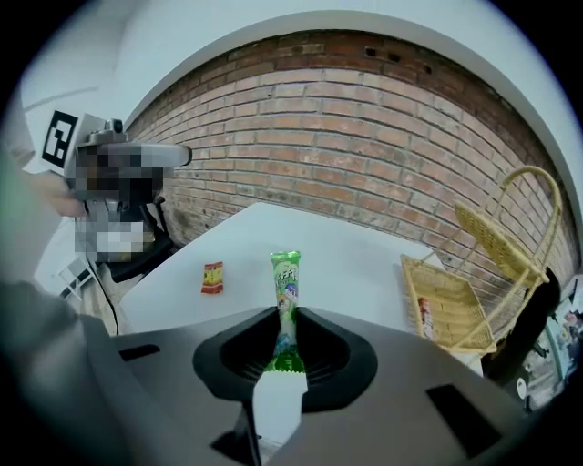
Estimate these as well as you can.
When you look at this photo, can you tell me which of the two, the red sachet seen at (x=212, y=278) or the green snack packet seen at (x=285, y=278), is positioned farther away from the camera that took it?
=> the red sachet
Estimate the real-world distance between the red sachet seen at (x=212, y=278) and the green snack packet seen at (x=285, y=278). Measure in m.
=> 0.217 m
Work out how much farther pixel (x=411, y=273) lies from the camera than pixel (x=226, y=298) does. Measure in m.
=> 0.042 m
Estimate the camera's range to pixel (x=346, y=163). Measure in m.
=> 0.419 m
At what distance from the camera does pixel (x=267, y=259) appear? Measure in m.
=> 0.320 m
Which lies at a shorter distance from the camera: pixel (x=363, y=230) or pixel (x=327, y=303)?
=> pixel (x=327, y=303)
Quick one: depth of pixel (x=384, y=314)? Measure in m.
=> 0.220 m
